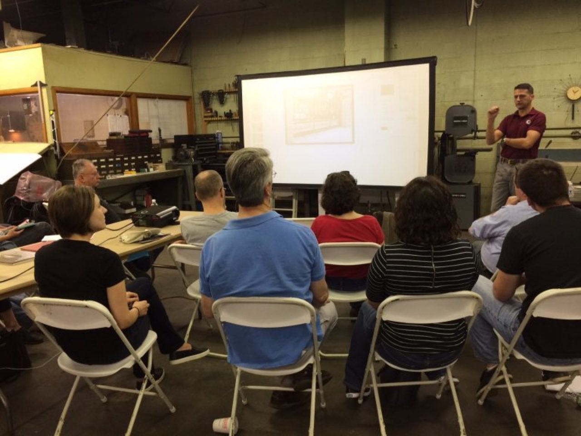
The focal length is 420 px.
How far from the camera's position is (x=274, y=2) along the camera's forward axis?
6.85m

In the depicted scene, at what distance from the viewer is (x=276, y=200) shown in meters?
6.13

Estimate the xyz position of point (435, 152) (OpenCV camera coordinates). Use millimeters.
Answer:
(2021, -914, 5867)

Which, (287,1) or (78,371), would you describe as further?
(287,1)

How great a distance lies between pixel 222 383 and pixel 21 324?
1652mm

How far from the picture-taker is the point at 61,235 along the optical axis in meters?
1.78

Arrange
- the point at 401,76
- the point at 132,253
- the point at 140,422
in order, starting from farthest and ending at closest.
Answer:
the point at 401,76 > the point at 132,253 > the point at 140,422

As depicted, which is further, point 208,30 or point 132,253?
point 208,30

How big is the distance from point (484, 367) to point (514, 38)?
486cm

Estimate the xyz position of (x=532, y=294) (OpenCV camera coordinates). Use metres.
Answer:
(0.97, 0.31, 1.68)

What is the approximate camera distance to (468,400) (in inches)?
82.7

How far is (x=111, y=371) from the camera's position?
69.9 inches

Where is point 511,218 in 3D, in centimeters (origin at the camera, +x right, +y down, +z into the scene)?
(121, 0, 231)

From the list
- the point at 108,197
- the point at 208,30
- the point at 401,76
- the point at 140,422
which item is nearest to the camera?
the point at 140,422

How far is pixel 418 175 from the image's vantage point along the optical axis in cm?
490

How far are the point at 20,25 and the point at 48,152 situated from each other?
3580 mm

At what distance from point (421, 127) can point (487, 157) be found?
170 centimetres

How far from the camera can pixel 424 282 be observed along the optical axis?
1.63 m

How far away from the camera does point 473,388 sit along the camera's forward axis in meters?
2.20

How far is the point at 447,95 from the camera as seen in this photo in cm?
598

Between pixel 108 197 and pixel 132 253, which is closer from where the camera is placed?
pixel 132 253

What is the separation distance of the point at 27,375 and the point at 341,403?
6.14 feet

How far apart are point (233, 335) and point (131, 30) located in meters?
7.89
